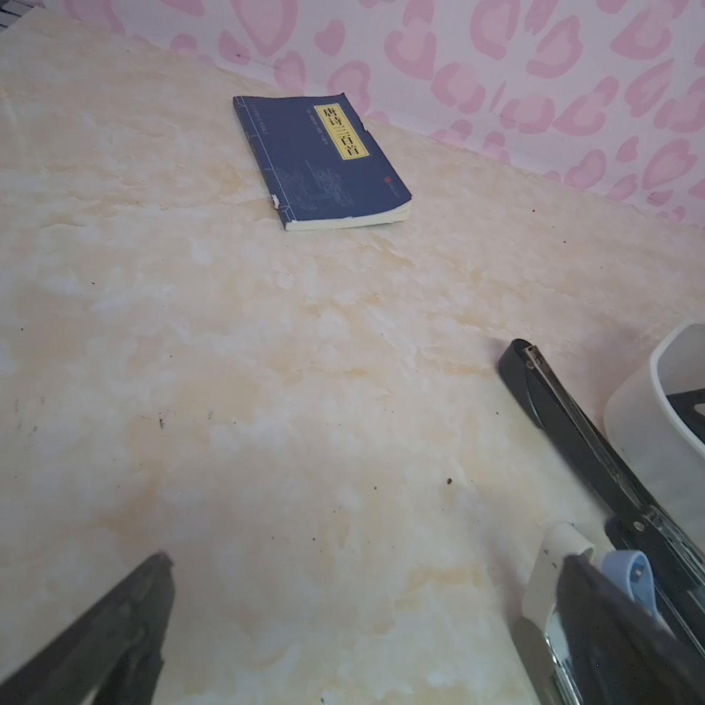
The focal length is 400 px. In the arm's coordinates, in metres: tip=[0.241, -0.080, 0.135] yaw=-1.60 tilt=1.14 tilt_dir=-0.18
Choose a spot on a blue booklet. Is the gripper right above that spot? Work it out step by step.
Blue booklet: pixel (335, 184)
Spot straight below the gripper: (275, 627)
Offset right in the picture ≈ 0.013 m
Offset up in the picture ≈ 0.336 m
Picture right, in the arm's axes = (cos(yaw), sin(yaw)) = (cos(-1.60), sin(-1.60)) = (-0.029, -1.000)
Picture up, in the arm's axes = (-sin(yaw), cos(yaw)) = (1.000, -0.029)
Move = offset right × picture right + offset up × picture up = 0.013 × (-0.029, -1.000) + 0.336 × (1.000, -0.029) = (0.336, -0.023) m
New position = tip + move = (0.241, -0.080) + (0.336, -0.023) = (0.577, -0.103) m
Length of the move = √(0.336² + (-0.023)²) = 0.337 m
Lined up (within 0.02 m)? 0.337 ≥ 0.02, so no
